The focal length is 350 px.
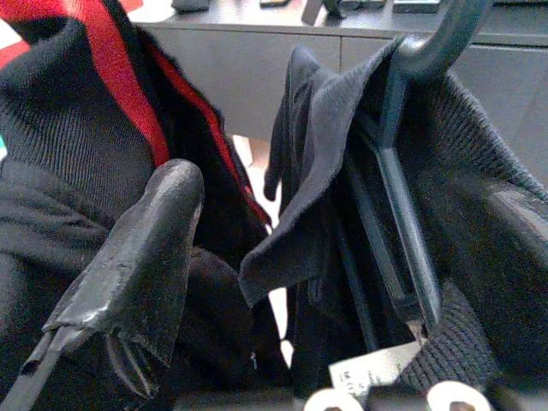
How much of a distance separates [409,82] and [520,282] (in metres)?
0.063

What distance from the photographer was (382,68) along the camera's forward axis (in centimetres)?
10.7

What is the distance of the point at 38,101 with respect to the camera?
11.0 centimetres

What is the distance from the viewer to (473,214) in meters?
0.081

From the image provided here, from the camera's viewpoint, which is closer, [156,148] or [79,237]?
[79,237]

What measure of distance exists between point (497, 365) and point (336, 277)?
9.9 centimetres

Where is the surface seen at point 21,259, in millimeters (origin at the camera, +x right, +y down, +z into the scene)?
(-67, 15, 89)

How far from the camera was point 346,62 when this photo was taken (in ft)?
2.322

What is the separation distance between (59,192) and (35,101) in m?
0.030

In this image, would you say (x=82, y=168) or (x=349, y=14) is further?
(x=349, y=14)

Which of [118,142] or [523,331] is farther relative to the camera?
[118,142]

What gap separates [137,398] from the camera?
0.062 m

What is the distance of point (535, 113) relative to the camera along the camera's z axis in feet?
1.942

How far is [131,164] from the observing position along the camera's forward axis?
15.4 centimetres

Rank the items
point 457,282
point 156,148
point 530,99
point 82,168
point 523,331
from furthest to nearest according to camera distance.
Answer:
point 530,99 → point 156,148 → point 82,168 → point 457,282 → point 523,331

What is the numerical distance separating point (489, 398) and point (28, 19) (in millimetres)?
160

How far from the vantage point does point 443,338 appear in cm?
7.5

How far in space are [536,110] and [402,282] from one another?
25.66 inches

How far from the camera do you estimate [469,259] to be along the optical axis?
0.274 feet

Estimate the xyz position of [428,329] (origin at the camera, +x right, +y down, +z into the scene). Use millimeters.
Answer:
(44, 37, 98)

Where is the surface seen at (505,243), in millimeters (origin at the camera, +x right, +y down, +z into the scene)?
(47, 8, 69)

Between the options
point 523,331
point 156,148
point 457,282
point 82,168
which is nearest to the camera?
point 523,331
